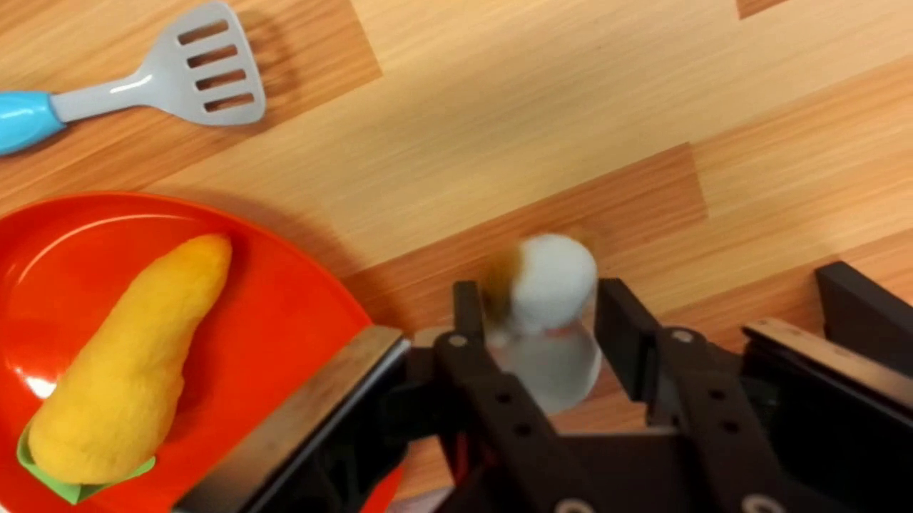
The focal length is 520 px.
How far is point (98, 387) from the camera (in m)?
0.177
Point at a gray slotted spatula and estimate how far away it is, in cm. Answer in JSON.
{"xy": [128, 92], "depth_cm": 17.2}
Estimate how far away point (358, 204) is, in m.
0.188
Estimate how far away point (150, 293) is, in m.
0.174
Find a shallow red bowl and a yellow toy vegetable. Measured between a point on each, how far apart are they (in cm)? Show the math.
Shallow red bowl: at (272, 320), depth: about 20.6 cm
Yellow toy vegetable: at (125, 370), depth: about 17.7 cm
Offset across the image: about 4.1 cm
Depth offset = 20.6 - 17.7 = 2.9 cm
Distance = sqrt(offset across the image^2 + depth offset^2) = sqrt(4.1^2 + 2.9^2) = 5.0 cm
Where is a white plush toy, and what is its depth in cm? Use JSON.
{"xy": [554, 281], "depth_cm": 16.0}
